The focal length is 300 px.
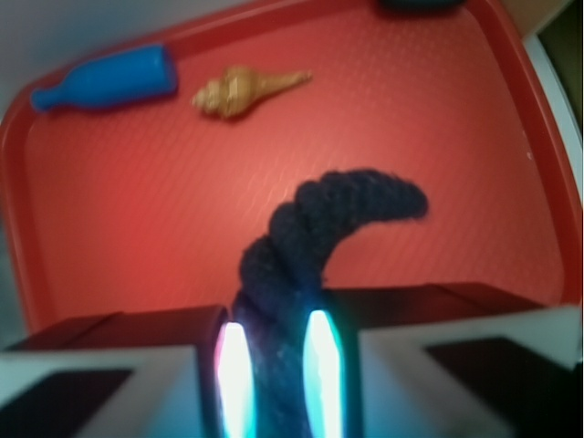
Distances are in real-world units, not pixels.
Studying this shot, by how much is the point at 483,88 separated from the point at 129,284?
1.021 ft

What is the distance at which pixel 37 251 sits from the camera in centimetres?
23.2

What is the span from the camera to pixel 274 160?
22.6cm

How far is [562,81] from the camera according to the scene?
21.3 cm

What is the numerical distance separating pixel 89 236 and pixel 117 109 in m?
0.105

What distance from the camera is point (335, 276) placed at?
218 millimetres

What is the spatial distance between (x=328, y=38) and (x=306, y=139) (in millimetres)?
83

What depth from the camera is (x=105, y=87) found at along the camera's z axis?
21.8cm

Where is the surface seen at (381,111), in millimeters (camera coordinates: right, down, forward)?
(78, -83, 222)

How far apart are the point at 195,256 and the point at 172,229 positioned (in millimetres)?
28

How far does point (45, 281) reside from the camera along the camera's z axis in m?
0.230

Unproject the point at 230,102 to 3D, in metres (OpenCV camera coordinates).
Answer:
(-0.034, -0.087, 0.216)

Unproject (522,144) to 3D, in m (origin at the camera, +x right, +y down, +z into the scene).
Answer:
(0.186, -0.060, 0.214)

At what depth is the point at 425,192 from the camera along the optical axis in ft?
0.710

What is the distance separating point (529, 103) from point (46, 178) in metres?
0.386

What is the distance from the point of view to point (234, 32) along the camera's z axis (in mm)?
230

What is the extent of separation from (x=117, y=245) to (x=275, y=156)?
0.141 m

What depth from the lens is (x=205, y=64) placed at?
9.22 inches
